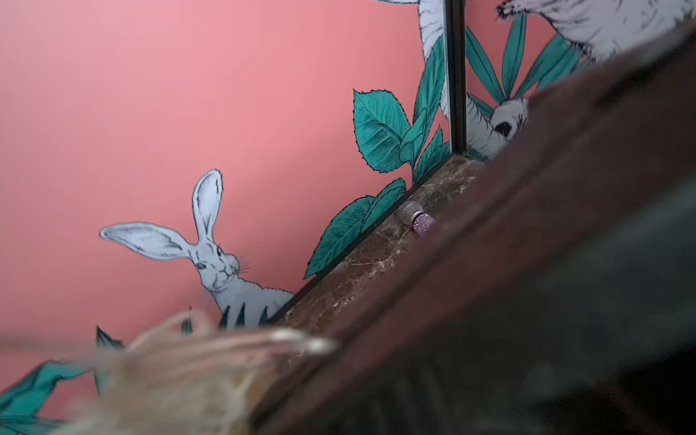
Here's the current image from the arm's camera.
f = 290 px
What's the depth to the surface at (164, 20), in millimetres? 356 millimetres
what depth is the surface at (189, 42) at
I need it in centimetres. 37.8 centimetres
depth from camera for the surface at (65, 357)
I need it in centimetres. 38.8 centimetres
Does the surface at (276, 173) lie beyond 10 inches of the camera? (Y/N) Y
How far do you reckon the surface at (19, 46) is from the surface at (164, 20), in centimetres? 14.0 centimetres
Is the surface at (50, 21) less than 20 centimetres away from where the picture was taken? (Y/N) N
